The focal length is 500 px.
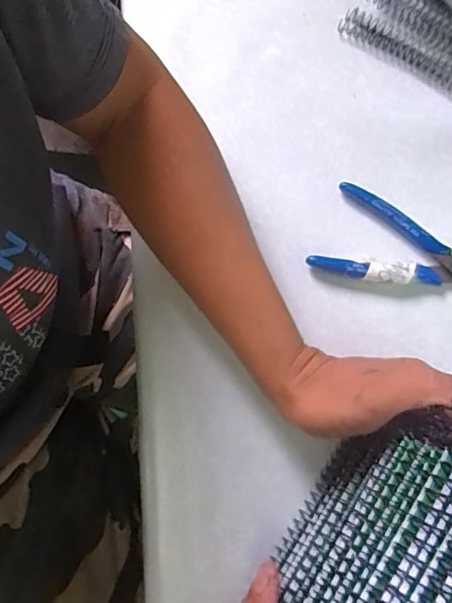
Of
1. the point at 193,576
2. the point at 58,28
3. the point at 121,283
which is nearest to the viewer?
the point at 58,28

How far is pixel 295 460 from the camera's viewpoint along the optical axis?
342mm

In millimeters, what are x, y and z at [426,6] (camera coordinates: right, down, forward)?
(169, -248, 389)

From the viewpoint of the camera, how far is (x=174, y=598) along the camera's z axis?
1.097 ft

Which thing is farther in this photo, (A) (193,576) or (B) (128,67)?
(A) (193,576)

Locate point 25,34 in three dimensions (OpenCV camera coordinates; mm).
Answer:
(-91, -122, 207)

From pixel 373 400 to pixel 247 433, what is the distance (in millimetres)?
104

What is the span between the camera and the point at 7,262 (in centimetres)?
27.0

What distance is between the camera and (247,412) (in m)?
0.344

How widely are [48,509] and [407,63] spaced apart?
51.8 cm

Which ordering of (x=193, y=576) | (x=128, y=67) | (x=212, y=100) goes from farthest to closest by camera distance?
(x=212, y=100), (x=193, y=576), (x=128, y=67)

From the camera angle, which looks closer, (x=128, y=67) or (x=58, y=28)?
(x=58, y=28)

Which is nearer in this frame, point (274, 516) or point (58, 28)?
point (58, 28)

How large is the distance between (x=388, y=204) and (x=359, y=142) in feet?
0.191

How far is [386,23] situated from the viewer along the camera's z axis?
391 mm

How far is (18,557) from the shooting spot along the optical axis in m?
0.481

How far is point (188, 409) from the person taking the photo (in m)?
0.346

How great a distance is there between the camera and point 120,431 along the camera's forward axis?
56.0cm

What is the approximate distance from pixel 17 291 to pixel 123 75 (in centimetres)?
14.4

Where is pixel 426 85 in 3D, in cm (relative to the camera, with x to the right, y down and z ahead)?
(16.5, -17.9, 39.3)

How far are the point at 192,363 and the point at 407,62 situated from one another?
30.1 cm

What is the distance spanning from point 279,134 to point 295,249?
0.095m

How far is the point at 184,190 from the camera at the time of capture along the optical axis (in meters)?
0.298
